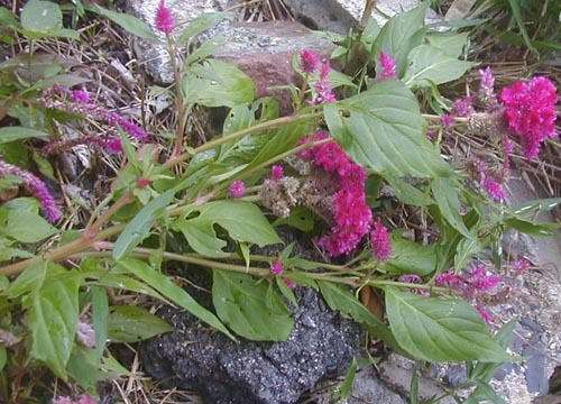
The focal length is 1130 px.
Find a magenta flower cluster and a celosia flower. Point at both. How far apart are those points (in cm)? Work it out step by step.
Magenta flower cluster: pixel (347, 201), depth ≈ 98.0 cm
Celosia flower: pixel (93, 112), depth ≈ 98.3 cm
Difference in the image plane ≈ 23.3 cm
Depth difference = 98.3 - 98.0 = 0.3 cm
Distance = √(difference in the image plane² + depth difference²) = √(23.3² + 0.3²) = 23.3 cm
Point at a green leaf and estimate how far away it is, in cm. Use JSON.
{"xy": [440, 329], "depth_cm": 99.4}
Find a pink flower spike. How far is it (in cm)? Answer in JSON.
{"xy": [531, 112], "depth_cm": 90.9}
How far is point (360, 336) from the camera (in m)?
1.10
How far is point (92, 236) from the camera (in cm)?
95.6
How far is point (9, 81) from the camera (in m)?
1.07
